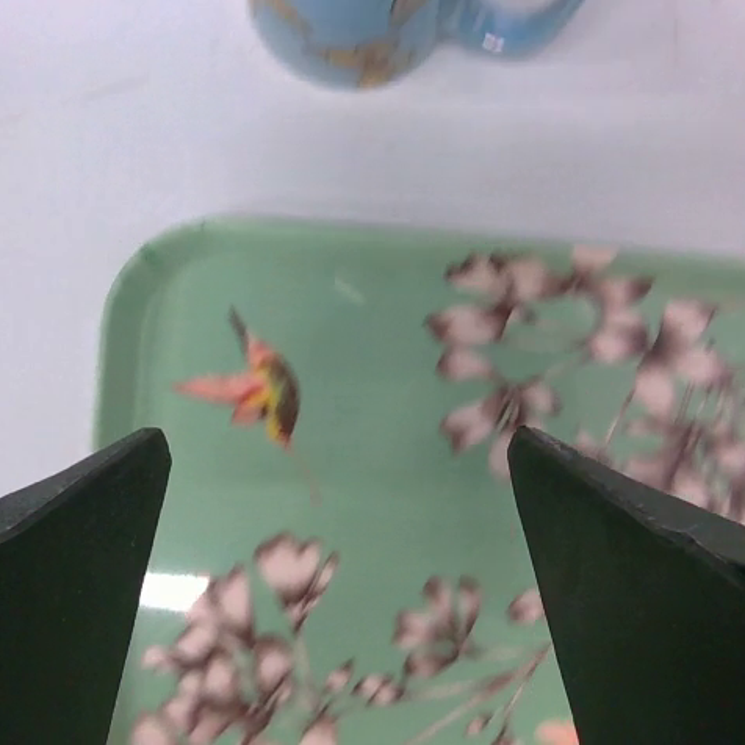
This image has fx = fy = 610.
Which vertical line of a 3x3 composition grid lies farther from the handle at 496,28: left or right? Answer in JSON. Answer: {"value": "left"}
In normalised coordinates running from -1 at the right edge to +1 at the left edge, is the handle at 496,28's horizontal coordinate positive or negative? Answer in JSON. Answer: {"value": "negative"}
